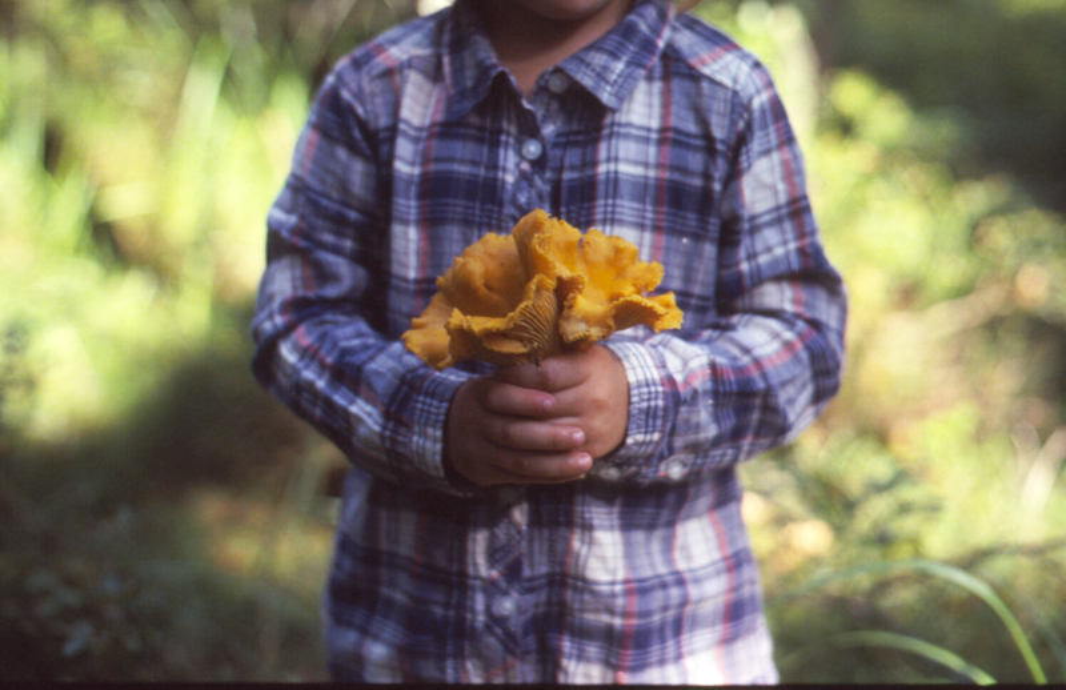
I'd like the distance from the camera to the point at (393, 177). 74.0 cm
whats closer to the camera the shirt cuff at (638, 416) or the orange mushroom The orange mushroom
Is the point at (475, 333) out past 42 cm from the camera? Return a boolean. True
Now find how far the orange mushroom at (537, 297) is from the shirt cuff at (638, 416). 12.8 cm
